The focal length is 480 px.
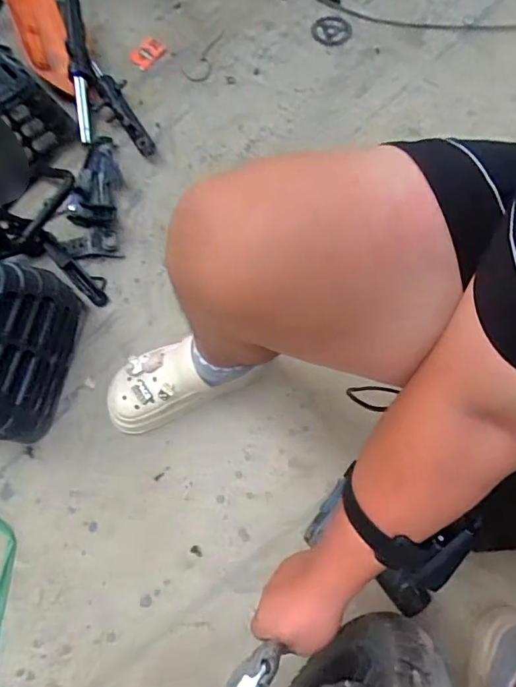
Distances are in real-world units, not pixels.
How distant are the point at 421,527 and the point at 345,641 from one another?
10.48 inches

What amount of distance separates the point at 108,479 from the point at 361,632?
1.428 ft

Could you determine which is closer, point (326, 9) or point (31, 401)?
point (31, 401)

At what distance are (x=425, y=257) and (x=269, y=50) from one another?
0.96 meters

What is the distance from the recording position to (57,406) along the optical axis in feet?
2.66

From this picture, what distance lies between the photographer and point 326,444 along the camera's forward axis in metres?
0.78

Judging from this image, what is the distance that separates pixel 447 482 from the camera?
1.135 feet

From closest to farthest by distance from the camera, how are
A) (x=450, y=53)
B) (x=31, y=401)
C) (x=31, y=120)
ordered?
(x=31, y=401)
(x=31, y=120)
(x=450, y=53)

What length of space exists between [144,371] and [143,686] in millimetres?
450

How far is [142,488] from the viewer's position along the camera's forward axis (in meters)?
0.77

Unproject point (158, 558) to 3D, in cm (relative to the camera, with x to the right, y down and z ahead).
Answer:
(-15.2, 32.9, 73.9)

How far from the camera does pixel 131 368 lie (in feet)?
2.48

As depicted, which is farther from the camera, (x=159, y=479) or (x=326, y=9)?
(x=326, y=9)

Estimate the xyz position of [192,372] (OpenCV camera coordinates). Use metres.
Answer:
(-0.098, 0.043, 0.722)

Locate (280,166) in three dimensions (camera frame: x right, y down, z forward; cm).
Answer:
(1.5, -11.6, 31.5)

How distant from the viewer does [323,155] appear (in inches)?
12.96

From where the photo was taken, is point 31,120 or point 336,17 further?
point 336,17

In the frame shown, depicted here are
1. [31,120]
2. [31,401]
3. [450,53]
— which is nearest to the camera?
[31,401]

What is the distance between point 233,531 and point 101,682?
10.80 inches

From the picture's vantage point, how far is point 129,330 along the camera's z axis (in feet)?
2.76

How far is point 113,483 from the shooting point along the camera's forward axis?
77.0 centimetres

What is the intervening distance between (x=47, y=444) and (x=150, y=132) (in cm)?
64.3

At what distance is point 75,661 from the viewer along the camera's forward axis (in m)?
0.70
